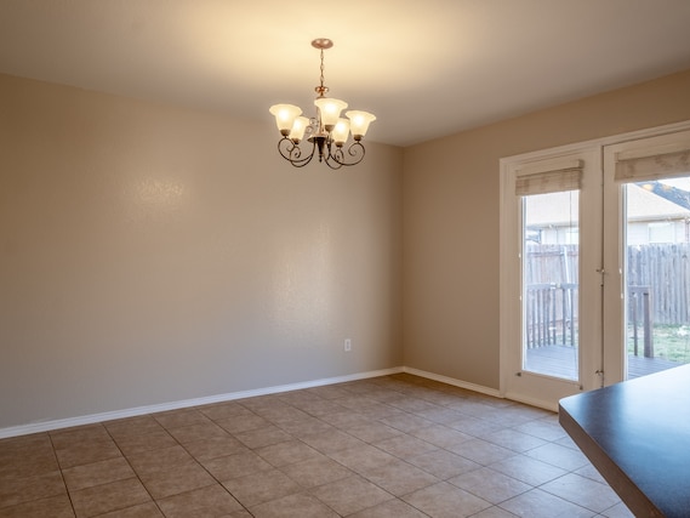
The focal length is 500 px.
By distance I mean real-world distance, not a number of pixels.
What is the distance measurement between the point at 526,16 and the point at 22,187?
3.43 meters

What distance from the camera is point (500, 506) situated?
8.04 ft

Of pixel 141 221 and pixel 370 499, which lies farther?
pixel 141 221

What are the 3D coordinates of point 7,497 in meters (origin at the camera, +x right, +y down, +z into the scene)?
(-1.72, 1.22, 2.55)

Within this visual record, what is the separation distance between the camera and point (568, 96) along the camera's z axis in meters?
3.82

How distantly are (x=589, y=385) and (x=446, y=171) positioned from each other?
235 centimetres

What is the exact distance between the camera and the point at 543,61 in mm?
3181

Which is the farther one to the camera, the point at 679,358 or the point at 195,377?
the point at 195,377

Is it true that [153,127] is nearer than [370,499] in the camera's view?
No

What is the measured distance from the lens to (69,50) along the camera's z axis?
3077 millimetres

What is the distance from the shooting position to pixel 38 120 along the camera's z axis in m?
3.57

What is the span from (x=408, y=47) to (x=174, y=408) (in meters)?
3.24

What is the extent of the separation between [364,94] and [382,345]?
8.80ft

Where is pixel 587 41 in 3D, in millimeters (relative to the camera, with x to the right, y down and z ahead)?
(1420, -1270, 2909)

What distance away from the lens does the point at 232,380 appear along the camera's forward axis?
4.37 metres

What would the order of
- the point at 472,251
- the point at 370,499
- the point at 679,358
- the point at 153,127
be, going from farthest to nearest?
the point at 472,251 → the point at 153,127 → the point at 679,358 → the point at 370,499

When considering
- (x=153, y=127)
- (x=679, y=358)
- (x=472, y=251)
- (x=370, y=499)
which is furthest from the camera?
(x=472, y=251)

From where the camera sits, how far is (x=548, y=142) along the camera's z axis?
411 centimetres

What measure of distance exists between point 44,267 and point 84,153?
0.89 meters

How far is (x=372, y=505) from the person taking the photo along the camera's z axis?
247 cm

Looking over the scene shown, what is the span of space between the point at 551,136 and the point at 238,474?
136 inches

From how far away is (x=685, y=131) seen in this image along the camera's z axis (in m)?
3.30

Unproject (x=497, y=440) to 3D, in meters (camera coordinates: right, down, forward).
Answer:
(1.03, 1.23, 3.36)
